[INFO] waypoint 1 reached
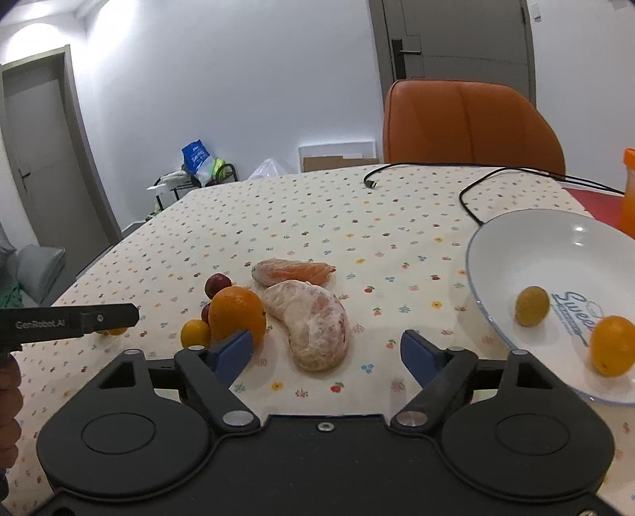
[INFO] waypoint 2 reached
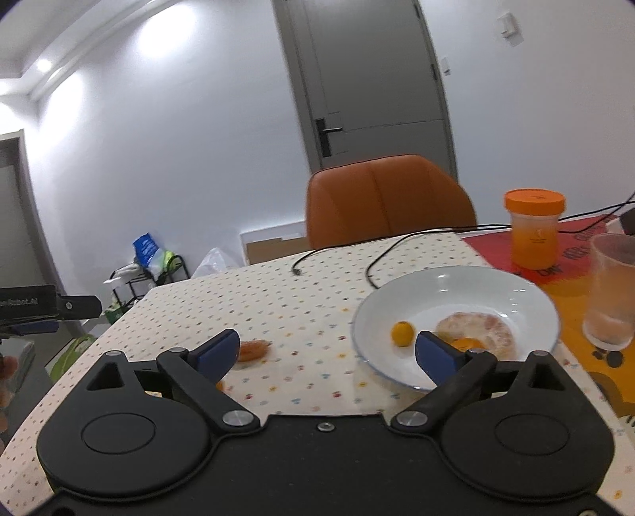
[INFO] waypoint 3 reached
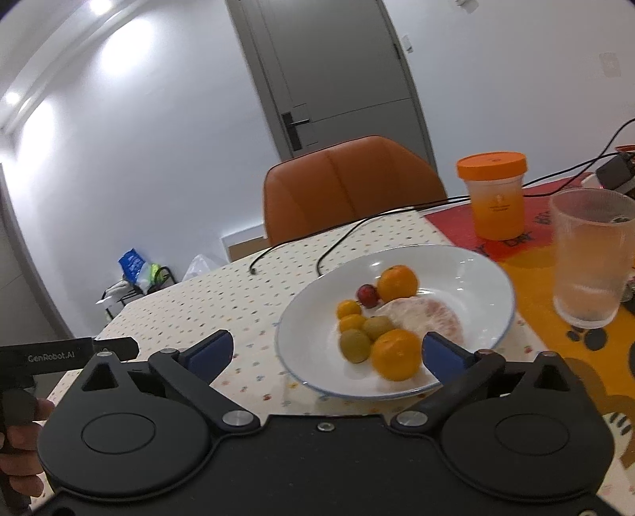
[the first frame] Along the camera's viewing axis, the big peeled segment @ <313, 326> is 7.6 in out.
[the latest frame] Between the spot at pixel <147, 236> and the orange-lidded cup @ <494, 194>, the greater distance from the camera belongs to the spot at pixel <147, 236>.
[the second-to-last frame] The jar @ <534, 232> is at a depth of 13.9 in.
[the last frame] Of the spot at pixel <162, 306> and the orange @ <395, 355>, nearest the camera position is the orange @ <395, 355>.
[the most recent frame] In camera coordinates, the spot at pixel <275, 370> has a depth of 10.7 in.
